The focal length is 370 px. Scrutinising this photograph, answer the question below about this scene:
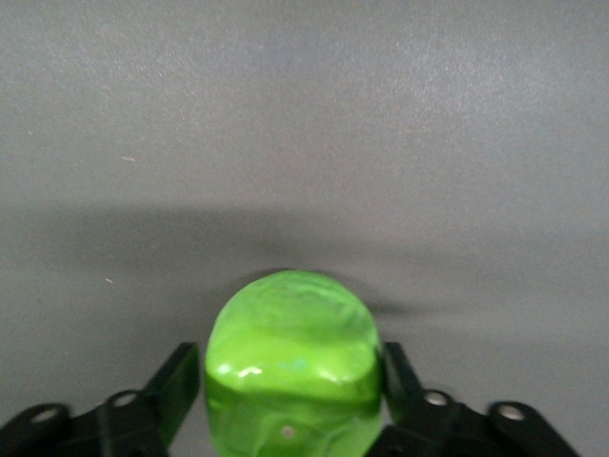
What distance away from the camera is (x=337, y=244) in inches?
6.95

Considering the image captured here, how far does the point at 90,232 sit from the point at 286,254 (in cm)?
9.6

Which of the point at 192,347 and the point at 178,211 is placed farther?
the point at 178,211

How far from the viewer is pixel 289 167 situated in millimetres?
170

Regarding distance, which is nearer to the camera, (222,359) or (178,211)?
(222,359)

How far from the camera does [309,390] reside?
0.120m

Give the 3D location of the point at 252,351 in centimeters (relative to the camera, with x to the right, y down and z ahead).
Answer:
(-1.8, 4.1, 12.4)

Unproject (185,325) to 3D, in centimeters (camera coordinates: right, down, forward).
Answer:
(-6.1, 4.8, 18.5)

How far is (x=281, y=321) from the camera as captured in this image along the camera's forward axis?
130 mm

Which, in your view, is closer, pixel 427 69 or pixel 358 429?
pixel 358 429

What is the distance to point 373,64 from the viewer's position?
0.530ft

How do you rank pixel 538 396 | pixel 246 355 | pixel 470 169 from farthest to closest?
pixel 538 396 → pixel 470 169 → pixel 246 355

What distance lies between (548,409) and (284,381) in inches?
6.20

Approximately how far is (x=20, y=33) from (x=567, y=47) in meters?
0.240

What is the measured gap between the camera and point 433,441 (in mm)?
86

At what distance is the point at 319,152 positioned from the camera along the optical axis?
169 millimetres

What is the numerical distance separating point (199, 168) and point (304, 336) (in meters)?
0.093

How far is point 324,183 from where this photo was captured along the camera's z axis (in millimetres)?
171

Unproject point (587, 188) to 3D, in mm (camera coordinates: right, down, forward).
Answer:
(131, -20, 170)

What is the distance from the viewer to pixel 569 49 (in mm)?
159

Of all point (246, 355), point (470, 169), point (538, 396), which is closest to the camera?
point (246, 355)

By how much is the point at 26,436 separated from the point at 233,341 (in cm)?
6.0

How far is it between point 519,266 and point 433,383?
0.073 metres
